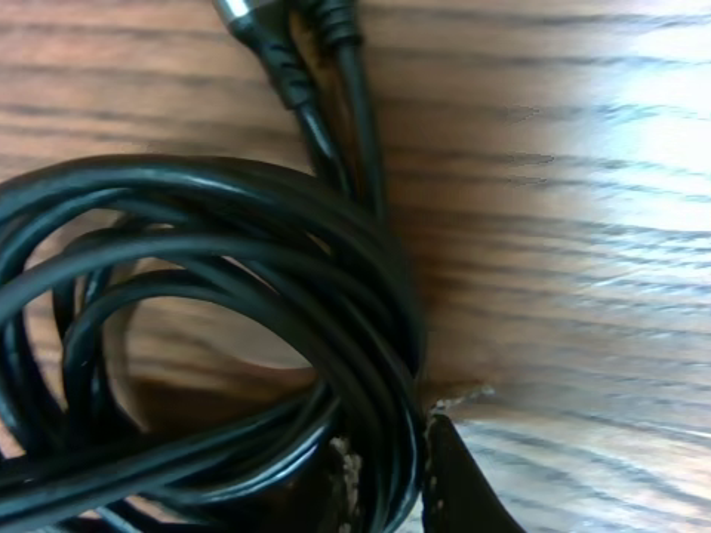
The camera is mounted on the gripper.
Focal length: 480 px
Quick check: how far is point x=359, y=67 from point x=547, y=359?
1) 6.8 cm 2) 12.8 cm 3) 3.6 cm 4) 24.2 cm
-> 1
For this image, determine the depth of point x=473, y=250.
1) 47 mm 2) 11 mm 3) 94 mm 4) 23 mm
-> 3
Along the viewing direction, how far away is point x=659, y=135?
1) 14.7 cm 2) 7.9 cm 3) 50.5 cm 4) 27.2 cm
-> 2
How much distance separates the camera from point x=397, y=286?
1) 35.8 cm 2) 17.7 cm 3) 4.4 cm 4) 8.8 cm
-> 4
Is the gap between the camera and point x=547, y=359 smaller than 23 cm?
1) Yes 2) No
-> 1
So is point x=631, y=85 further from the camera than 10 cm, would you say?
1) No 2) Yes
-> 1
